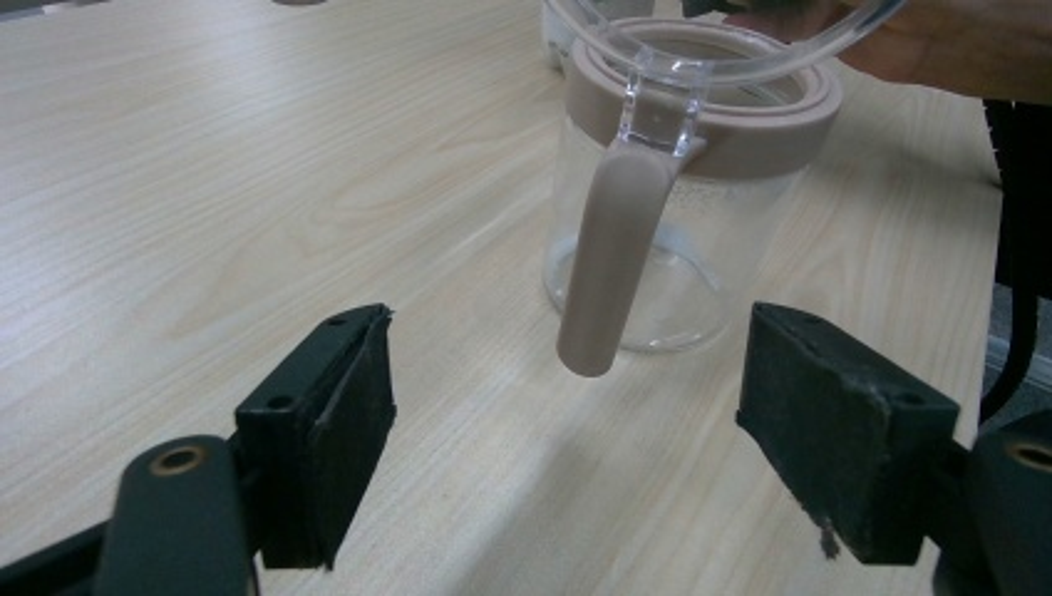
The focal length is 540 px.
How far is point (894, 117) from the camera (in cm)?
36.6
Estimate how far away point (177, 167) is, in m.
0.257
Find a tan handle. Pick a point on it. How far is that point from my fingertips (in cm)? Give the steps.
Where the fingertips would meet: pixel (572, 334), depth ≈ 11.4 cm
Tan handle: pixel (633, 180), depth ≈ 12.4 cm
Forward = object depth - fingertip depth = 12.4 - 11.4 = 1.0 cm
Right of the fingertips ≈ 1.5 cm
Down from the fingertips ≈ -3.5 cm
Distance = √(forward² + right² + down²) = √(1.0² + 1.5² + (-3.5)²) = 3.9 cm
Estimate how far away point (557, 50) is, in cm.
34.9
